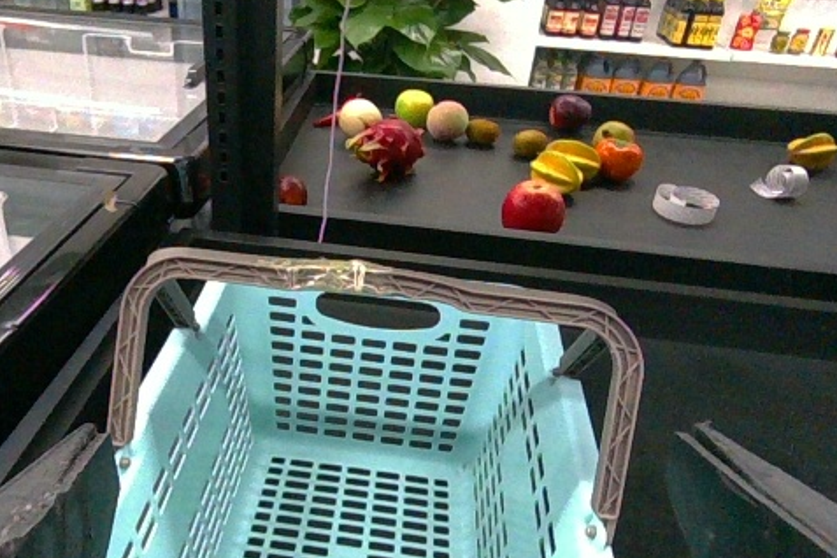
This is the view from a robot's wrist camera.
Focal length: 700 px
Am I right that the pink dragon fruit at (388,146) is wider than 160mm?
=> nope
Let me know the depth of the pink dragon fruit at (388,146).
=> 1261mm
